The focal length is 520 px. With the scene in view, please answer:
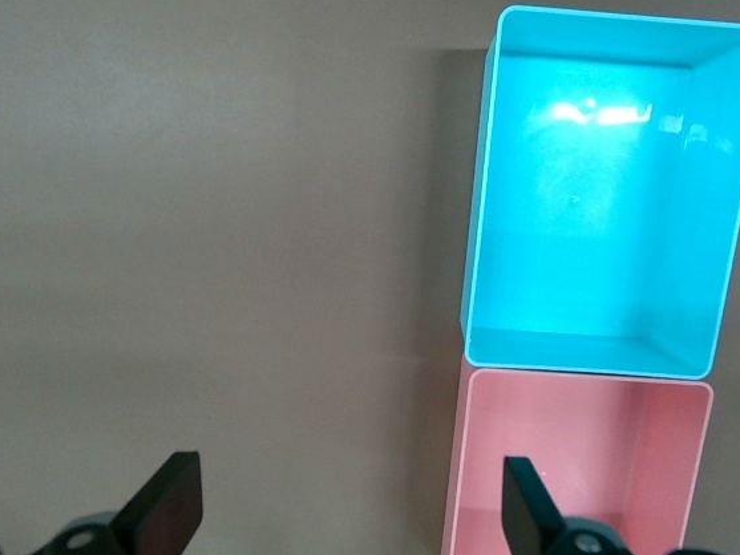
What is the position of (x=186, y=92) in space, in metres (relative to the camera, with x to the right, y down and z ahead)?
(-0.191, -0.194, 0.543)

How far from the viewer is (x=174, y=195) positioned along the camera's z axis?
562 millimetres

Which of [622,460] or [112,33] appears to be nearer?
[112,33]

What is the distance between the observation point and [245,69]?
0.54 metres

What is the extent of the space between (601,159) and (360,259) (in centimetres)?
28.2

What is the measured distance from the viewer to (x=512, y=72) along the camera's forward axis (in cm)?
52.9

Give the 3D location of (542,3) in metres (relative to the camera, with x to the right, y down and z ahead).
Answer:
(0.177, -0.281, 0.517)

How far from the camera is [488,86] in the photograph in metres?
0.49

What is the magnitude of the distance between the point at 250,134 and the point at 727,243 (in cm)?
48.0

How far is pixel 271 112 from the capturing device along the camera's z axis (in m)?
0.54

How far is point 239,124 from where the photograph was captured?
54.7 cm

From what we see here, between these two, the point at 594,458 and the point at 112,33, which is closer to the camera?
the point at 112,33

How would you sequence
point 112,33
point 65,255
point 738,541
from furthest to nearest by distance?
point 738,541 → point 65,255 → point 112,33

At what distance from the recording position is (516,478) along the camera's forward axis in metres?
0.13

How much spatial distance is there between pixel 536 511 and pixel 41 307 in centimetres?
62.4

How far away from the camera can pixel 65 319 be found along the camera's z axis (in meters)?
0.59

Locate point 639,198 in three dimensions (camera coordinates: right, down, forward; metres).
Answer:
(0.295, -0.087, 0.549)

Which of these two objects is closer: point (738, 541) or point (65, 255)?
point (65, 255)

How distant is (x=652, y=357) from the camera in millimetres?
520

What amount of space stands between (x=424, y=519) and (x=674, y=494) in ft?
0.92

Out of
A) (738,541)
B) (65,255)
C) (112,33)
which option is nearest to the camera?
(112,33)

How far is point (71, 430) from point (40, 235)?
231 mm

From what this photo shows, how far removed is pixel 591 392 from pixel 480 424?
0.443ft
